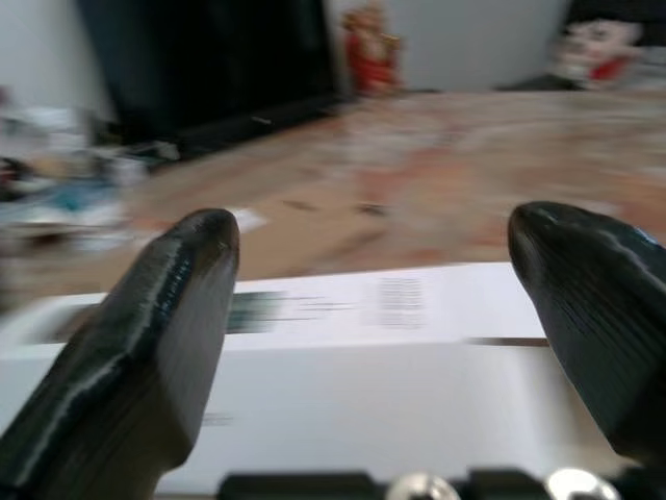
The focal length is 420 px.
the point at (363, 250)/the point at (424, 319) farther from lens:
The point at (363, 250).
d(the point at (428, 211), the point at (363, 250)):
0.083 m.
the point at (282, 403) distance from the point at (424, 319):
0.072 m.
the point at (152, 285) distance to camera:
0.063 m.
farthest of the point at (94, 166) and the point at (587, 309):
The point at (94, 166).
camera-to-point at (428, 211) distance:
0.375 m.
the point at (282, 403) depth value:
0.177 m.
